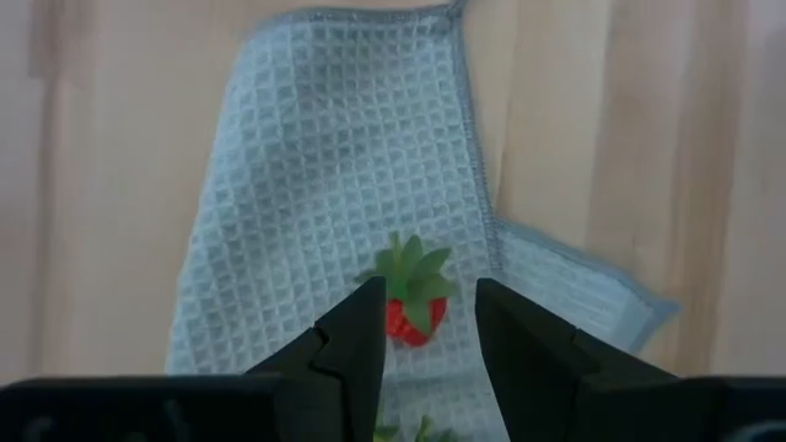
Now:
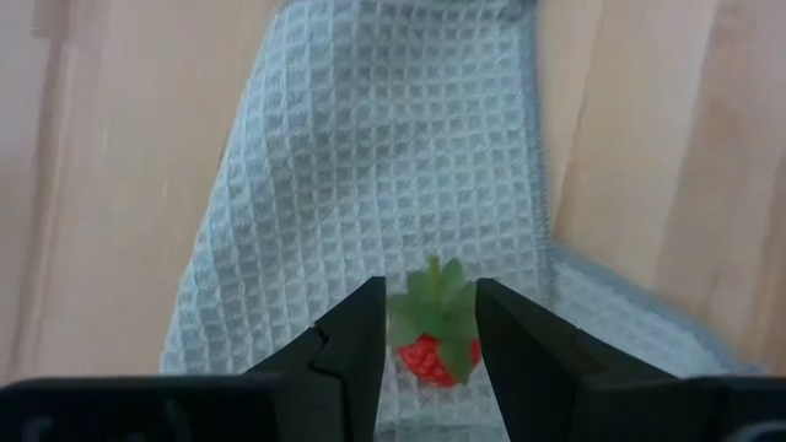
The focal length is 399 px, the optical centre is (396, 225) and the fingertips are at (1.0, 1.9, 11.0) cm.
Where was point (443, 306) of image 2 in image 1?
[407, 275]
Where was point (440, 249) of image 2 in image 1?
[401, 231]
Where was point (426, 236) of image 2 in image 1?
[388, 220]
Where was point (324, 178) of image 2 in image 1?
[297, 179]
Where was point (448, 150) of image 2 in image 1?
[400, 146]
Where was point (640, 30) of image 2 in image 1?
[551, 32]
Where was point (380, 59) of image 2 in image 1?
[334, 75]
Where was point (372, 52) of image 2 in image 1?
[327, 69]
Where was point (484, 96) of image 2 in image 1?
[426, 99]
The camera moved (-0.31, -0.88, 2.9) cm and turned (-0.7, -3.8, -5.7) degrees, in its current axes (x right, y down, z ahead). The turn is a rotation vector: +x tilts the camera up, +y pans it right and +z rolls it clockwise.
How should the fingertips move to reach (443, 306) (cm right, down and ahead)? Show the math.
Match in image 1: (407, 275)
Lens distortion: small
Without the rotation = (407, 275) rotated by (0.7, 3.8, 5.7) degrees = (429, 272)
Parallax in y = 272 - 306 = -34 px
Pixels from centre = 272 - 225 = 47 px
Depth = (focal length * move down - pixels from centre * move ahead) / parallax = (399 * (-0.88) - 47 * 2.9) / (-34) = (-351.12 - 136.3) / (-34) = -487.42 / (-34) = 14.3 cm
Right of the camera = (x - centre x) * depth / focal length = (443 - 396) * 14.3 / 399 = 1.7 cm
Down from the camera = (y - centre y) * depth / focal length = (306 - 225) * 14.3 / 399 = 2.9 cm
From the fingertips = (right, down, depth) - fingertips = (1.7, 2.9, 14.3) - (1.0, 1.9, 11.0) = (0.7, 1.0, 3.3) cm
Between the fingers? no
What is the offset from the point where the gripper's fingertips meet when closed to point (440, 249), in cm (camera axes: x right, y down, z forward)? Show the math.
Match in image 1: (401, 231)
Lens distortion: small
Without the rotation = (401, 231) rotated by (0.7, 3.8, 5.7) degrees = (427, 228)
Parallax in y = 228 - 249 = -21 px
Pixels from centre = 228 - 225 = 3 px
Depth = (focal length * move down - pixels from centre * move ahead) / parallax = (399 * (-0.88) - 3 * 2.9) / (-21) = (-351.12 - 8.7) / (-21) = -359.82 / (-21) = 17.1 cm
Right of the camera = (x - centre x) * depth / focal length = (440 - 396) * 17.1 / 399 = 1.9 cm
Down from the camera = (y - centre y) * depth / focal length = (249 - 225) * 17.1 / 399 = 1.0 cm
From the fingertips = (right, down, depth) - fingertips = (1.9, 1.0, 17.1) - (1.0, 1.9, 11.0) = (0.9, -0.9, 6.1) cm
Between the fingers? no
